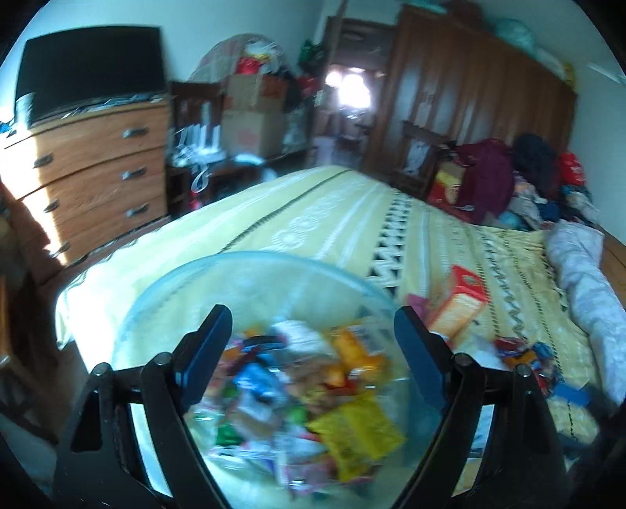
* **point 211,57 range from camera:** 115.0 centimetres
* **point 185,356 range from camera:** 7.4 centimetres
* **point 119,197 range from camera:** 76.3 centimetres
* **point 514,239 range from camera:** 109.0 centimetres
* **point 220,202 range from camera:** 64.7 centimetres
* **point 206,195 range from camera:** 123.0 centimetres
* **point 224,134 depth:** 144.1 centimetres
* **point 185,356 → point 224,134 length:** 168.2 centimetres
